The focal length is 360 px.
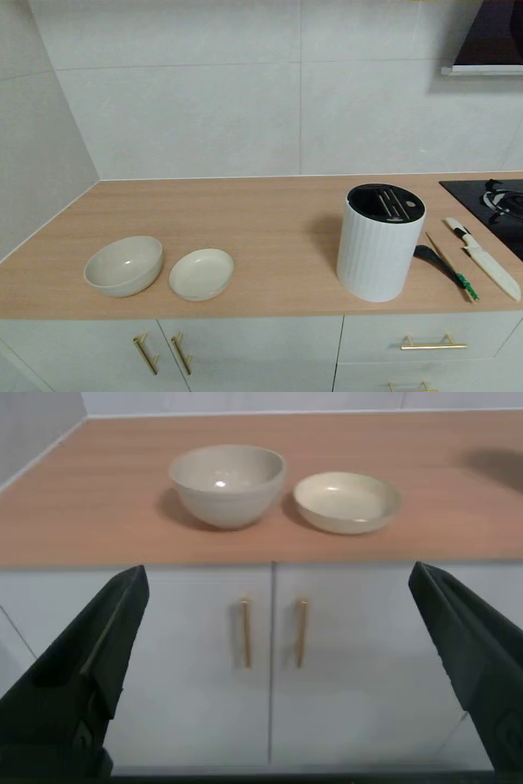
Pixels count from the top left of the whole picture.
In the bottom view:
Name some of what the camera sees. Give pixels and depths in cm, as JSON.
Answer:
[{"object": "cabinet doors", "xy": [343, 665], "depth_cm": 62.5}]

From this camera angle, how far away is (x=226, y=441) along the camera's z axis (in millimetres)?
743

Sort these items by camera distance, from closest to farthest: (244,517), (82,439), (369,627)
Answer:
1. (244,517)
2. (369,627)
3. (82,439)

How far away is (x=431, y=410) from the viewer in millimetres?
886

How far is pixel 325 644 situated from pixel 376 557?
203 mm

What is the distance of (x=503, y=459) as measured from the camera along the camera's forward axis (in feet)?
2.18

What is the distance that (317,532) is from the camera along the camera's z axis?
459mm

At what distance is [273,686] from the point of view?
677mm

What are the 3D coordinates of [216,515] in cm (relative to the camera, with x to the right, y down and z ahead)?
(-5.4, -8.6, 42.1)

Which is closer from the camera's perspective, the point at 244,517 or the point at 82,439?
the point at 244,517

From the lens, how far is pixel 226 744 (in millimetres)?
870

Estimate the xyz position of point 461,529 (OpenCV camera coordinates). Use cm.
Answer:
(26.4, -7.7, 46.6)

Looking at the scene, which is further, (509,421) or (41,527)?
(509,421)

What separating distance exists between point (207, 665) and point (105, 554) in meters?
0.28

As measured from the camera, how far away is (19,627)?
0.54 meters

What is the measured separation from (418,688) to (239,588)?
16.96 inches

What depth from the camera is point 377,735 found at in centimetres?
82.8

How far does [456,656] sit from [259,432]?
0.78 metres
